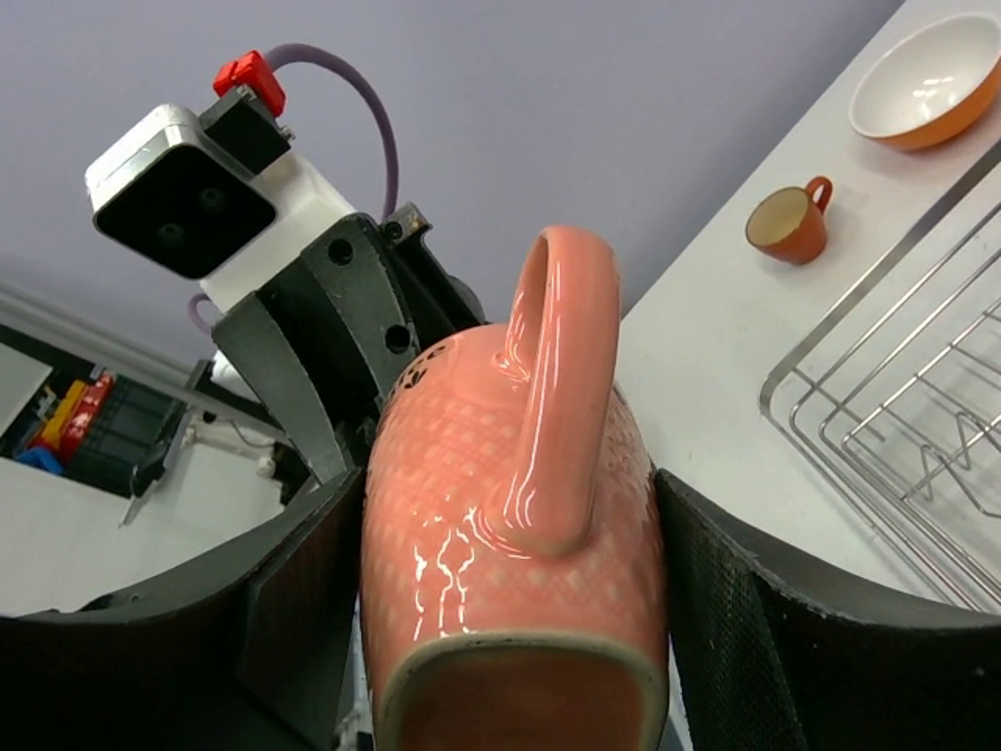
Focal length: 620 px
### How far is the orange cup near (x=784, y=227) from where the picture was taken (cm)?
55.8 centimeters

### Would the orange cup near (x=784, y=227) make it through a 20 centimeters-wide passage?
yes

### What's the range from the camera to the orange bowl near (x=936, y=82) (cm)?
53.4 centimeters

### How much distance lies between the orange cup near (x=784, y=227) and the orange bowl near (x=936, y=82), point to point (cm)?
17.6 centimeters

